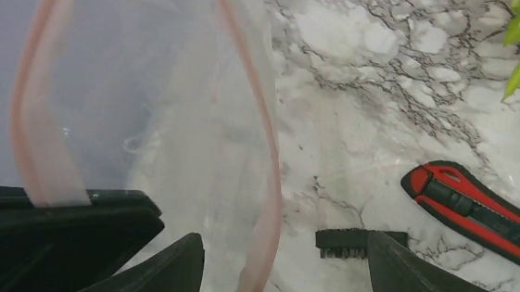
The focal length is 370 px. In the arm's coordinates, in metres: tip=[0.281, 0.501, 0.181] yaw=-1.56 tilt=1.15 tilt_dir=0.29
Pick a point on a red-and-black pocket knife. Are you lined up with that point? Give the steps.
Red-and-black pocket knife: at (441, 186)
Going straight down, the gripper lands at: (399, 252)
Offset right in the image ≈ 0.038 m
Offset up in the image ≈ 0.044 m
Image right, in the arm's axes = (cos(yaw), sin(yaw)) = (cos(-1.56), sin(-1.56)) = (0.011, -1.000)
Image up, in the arm's axes = (-sin(yaw), cos(yaw)) = (1.000, 0.011)
Move = offset right · image right + offset up · image up = 0.038 · (0.011, -1.000) + 0.044 · (1.000, 0.011) = (0.044, -0.038) m
New position = tip + move = (0.281, 0.501) + (0.044, -0.038) = (0.325, 0.463) m
Length of the move = √(0.044² + (-0.038)²) = 0.058 m
Lined up (within 0.02 m)? 0.058 ≥ 0.02, so no
